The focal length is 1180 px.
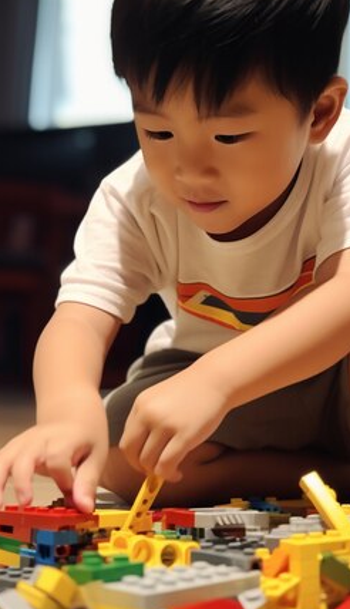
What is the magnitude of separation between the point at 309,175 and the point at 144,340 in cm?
227

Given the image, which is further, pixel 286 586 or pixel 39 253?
pixel 39 253

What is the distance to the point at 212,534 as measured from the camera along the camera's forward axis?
83 centimetres

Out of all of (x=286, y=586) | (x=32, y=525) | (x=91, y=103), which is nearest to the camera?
(x=286, y=586)

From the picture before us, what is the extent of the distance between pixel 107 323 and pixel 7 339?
386 cm

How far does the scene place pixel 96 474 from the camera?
81cm

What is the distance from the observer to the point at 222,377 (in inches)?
32.5

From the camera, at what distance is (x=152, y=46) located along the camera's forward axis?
0.86 meters

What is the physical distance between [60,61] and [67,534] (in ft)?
15.5

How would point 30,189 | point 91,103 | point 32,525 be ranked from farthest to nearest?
point 91,103 → point 30,189 → point 32,525

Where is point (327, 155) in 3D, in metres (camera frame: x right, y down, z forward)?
(0.14, -0.13, 1.06)

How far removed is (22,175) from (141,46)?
3.78 metres

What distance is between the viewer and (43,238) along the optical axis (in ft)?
14.2

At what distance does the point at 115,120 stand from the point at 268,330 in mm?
4283

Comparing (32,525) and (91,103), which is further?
(91,103)

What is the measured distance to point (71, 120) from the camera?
5.27 meters

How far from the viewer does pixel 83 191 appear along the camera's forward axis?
4296 millimetres

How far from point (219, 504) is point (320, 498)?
41 centimetres

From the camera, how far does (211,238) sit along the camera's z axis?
1080 millimetres

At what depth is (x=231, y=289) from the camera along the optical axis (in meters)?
1.11

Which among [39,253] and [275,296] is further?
[39,253]

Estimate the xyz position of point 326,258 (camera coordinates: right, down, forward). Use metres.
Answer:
(0.13, -0.04, 1.01)

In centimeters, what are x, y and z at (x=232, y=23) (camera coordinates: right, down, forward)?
(4, -20, 86)
